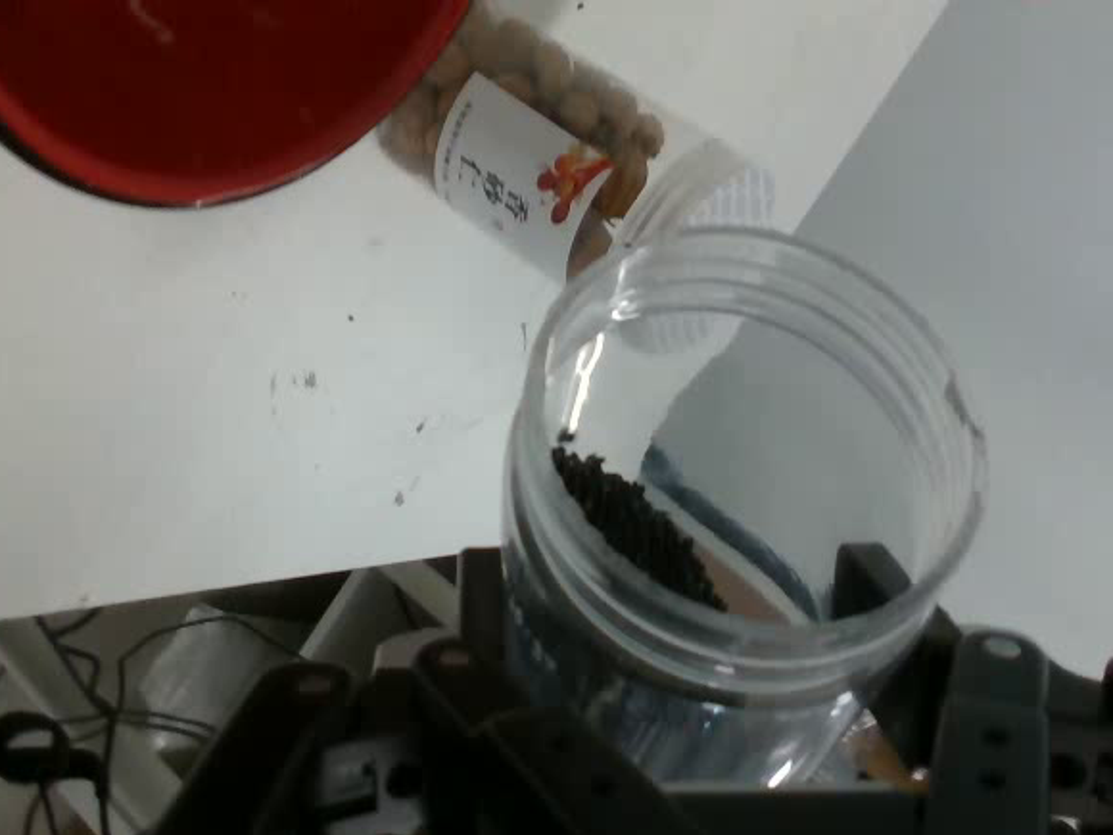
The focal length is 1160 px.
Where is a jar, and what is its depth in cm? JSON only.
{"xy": [540, 144], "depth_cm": 35.2}
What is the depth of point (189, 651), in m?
1.563
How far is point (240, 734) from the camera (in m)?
0.125
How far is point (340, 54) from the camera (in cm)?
29.5
